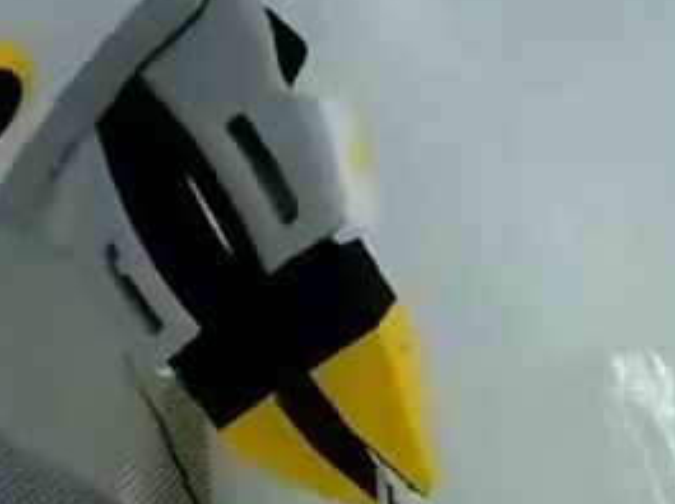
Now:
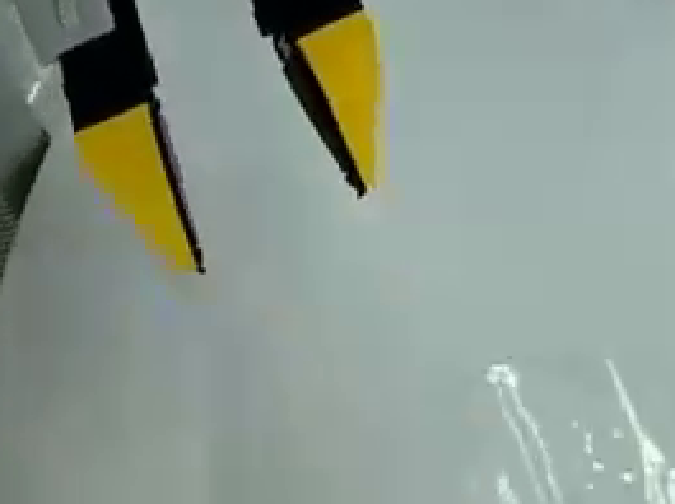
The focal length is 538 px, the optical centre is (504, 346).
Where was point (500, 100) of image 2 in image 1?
[609, 90]
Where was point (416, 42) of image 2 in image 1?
[507, 59]
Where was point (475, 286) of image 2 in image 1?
[651, 285]
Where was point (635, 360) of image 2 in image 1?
out of view
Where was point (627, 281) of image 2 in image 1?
out of view
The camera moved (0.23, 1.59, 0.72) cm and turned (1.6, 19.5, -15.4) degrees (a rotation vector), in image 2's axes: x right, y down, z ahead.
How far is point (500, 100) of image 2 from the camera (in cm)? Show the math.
Match in image 1: (609, 90)
Lens distortion: too large to triangulate
Estimated depth ≈ 39.4 cm
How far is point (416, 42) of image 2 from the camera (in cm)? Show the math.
Match in image 1: (507, 59)
Lens distortion: too large to triangulate
Estimated depth ≈ 39.8 cm
